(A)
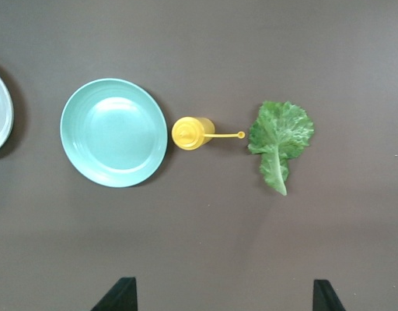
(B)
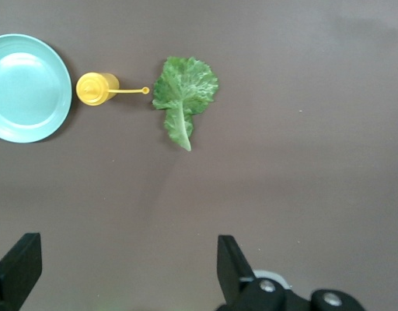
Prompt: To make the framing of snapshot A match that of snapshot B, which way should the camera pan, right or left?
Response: right

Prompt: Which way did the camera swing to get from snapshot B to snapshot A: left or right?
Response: left

